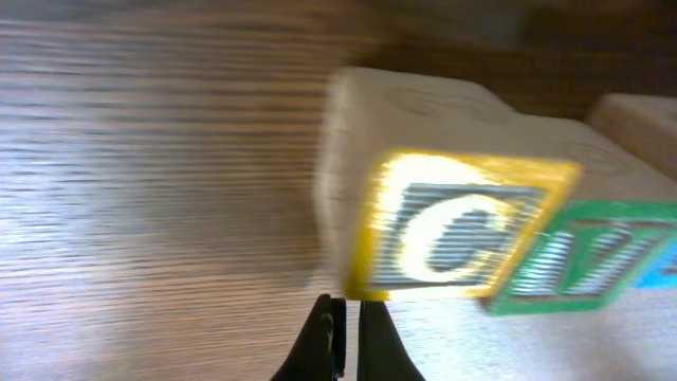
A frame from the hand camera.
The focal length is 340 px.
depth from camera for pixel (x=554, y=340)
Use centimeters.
15.3 centimeters
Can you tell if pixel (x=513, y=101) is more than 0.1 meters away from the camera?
no
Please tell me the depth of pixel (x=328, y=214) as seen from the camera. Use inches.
3.3 inches
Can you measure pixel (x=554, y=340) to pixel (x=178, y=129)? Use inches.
6.9 inches
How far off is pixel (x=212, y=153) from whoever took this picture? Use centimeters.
7.2 centimeters
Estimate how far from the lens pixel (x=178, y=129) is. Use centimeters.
6.7 centimeters
